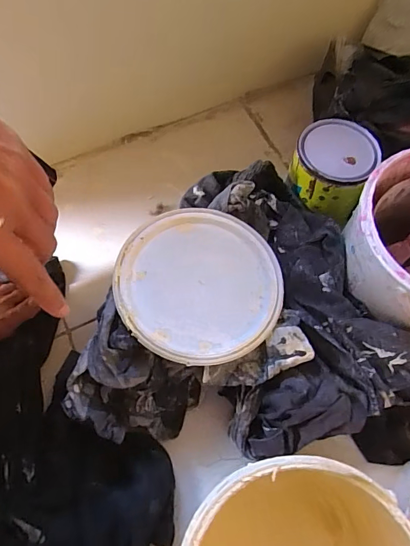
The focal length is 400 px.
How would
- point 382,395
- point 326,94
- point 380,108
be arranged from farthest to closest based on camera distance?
point 326,94 → point 380,108 → point 382,395

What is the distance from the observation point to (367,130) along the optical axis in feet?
1.617

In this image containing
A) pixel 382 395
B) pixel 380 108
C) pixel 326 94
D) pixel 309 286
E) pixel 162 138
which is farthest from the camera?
pixel 162 138

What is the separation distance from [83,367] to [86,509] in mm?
147

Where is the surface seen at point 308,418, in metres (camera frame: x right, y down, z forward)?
(0.103, 0.144, 0.400)

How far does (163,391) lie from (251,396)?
0.381 feet

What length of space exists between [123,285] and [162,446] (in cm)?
19.6

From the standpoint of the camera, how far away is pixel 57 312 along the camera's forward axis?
0.858 ft

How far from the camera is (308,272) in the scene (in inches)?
17.68

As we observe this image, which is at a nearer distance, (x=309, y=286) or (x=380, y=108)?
(x=309, y=286)

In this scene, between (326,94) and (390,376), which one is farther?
(326,94)

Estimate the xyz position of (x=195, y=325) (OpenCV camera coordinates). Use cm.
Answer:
(-1.0, 5.4, 41.3)

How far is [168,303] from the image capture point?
0.418m

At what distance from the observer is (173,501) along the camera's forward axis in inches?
16.63

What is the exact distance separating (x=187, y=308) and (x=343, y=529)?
0.927 ft

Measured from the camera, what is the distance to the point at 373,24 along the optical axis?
63.4 cm

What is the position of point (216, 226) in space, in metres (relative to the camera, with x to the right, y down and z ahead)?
(0.013, -0.053, 0.460)

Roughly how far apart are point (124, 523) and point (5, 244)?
339mm

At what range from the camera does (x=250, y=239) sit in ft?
1.494

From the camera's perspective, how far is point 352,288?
0.449m

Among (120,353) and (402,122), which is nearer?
(120,353)

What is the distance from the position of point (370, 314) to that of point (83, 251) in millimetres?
396

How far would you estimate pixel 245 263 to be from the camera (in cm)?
44.7
